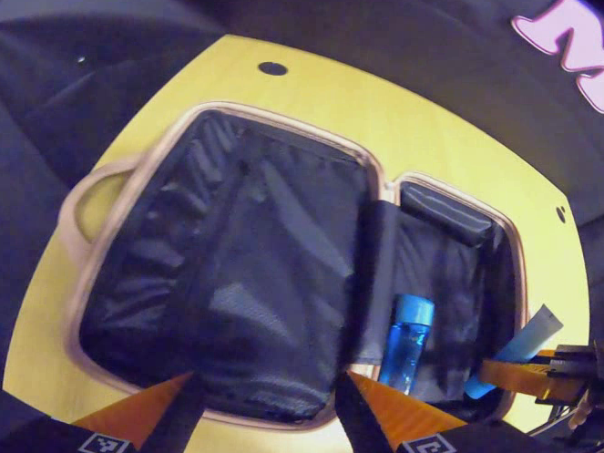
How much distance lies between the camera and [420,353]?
10.46 inches

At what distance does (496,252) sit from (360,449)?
0.381m

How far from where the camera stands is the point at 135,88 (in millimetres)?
528

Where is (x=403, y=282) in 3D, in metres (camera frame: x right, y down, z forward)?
(0.119, 0.071, 0.319)

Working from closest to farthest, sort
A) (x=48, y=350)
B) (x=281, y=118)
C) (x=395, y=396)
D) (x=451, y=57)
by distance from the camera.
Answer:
1. (x=395, y=396)
2. (x=48, y=350)
3. (x=281, y=118)
4. (x=451, y=57)

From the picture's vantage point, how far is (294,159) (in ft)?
1.001

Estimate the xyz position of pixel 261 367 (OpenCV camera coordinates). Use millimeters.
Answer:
(-30, 126, 204)

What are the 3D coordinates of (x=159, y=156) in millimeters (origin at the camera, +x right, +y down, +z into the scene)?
(-128, -76, 239)

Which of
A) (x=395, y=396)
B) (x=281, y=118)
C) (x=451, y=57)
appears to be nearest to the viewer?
(x=395, y=396)

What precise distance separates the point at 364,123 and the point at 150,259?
41.2 centimetres

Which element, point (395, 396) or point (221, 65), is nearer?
point (395, 396)

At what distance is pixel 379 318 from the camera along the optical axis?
9.02 inches

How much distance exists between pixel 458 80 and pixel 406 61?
0.114m

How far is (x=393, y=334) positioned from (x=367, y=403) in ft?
0.647

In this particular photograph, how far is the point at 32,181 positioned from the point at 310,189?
54.2 centimetres

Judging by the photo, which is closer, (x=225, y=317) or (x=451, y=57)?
(x=225, y=317)

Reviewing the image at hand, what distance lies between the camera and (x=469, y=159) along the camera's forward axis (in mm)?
532

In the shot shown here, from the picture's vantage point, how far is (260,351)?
0.690 ft

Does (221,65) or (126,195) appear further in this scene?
(221,65)

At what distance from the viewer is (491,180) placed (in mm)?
533

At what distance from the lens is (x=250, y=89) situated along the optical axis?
16.87 inches

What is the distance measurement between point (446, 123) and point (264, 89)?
405 mm

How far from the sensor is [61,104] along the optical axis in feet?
1.317
